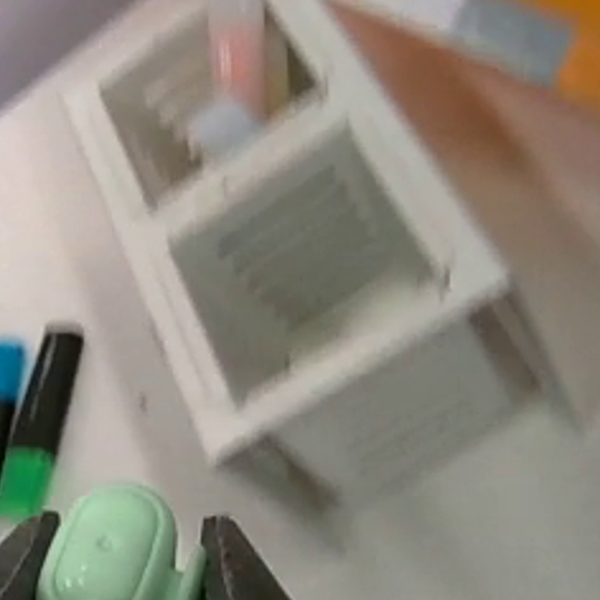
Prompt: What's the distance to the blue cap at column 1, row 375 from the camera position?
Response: Looks like 533 mm.

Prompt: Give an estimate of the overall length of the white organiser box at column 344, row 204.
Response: Estimated 206 mm.

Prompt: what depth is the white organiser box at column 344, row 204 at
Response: That's 367 mm.

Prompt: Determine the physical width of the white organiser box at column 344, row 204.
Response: I'd put it at 106 mm.

